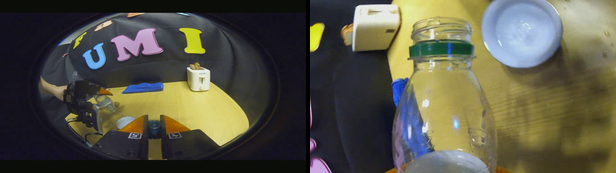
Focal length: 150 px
Out of the point at <382, 139> and the point at <563, 86>, closest to the camera is the point at <563, 86>.
As for the point at <390, 30> and the point at <446, 76>, the farther away is the point at <390, 30>.
In this image, the depth of the point at <387, 148> is roughly 39.1 centimetres.
Between the point at <342, 129> and the point at <397, 3>, the nearer to the camera turns out to be the point at <342, 129>.
A string stretched from the point at <382, 139> to the point at <390, 30> would measure 42.8 centimetres.
